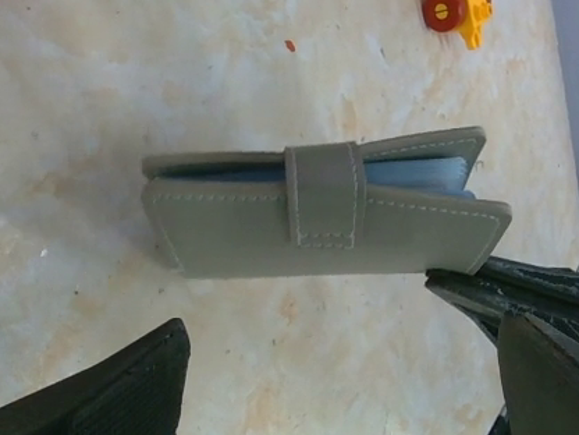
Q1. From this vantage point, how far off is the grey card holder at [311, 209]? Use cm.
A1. From the lens, the grey card holder at [311, 209] is about 17.1 cm away.

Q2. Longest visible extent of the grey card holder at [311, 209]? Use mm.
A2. Tip to tip, the grey card holder at [311, 209] measures about 95 mm.

